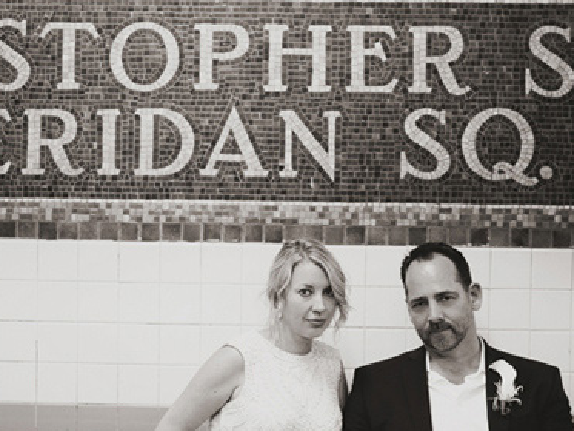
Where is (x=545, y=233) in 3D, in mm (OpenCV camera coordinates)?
(1095, 78, 3766)

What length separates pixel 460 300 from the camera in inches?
125

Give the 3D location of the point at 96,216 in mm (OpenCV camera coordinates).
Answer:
(-823, 3, 3640)

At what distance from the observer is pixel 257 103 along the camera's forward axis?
3688mm

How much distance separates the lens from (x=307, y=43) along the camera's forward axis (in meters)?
3.71

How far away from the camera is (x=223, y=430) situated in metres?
3.09

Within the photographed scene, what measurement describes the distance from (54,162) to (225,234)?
2.63 feet

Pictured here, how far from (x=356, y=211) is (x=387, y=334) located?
1.79 feet

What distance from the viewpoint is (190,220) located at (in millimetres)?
3664

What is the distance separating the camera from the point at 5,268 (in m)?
3.61

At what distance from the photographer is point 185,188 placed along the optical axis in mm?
3664

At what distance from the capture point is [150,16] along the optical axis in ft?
12.0

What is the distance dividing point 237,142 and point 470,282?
3.73ft

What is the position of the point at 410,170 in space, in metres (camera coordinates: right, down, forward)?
(0.52, -0.19, 3.73)

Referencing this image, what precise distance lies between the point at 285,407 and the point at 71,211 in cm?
129

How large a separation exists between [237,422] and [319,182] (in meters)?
1.14

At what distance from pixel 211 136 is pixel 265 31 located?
0.50m

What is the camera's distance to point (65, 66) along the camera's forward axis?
3.64 metres
